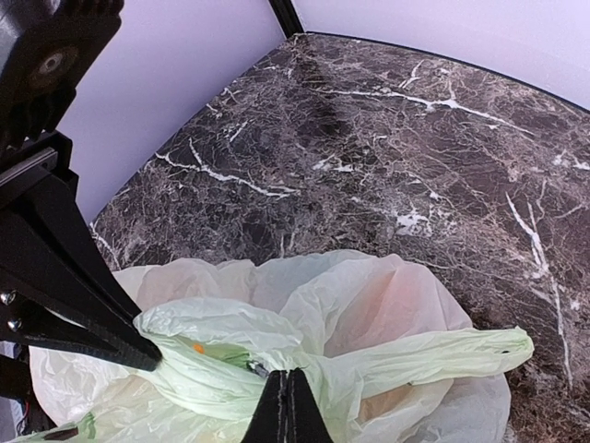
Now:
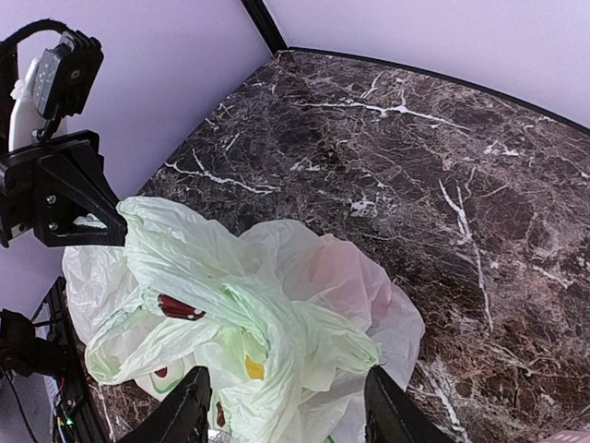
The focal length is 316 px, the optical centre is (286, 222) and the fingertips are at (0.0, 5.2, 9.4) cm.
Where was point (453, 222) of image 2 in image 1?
[526, 249]
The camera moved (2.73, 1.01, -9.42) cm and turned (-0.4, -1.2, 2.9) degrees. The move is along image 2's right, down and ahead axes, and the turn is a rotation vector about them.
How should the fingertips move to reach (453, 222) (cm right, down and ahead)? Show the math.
Same point in image 1: (526, 249)
Lens distortion: too large to triangulate
Depth ≈ 29.3 cm
Right of the camera ≈ 17.0 cm
Down from the camera ≈ 0.1 cm
From the fingertips = (right, down, depth) - fingertips = (17.0, 0.1, 29.3) - (0.0, 5.2, 9.4) = (17.0, -5.1, 19.9) cm
Between the fingers? no
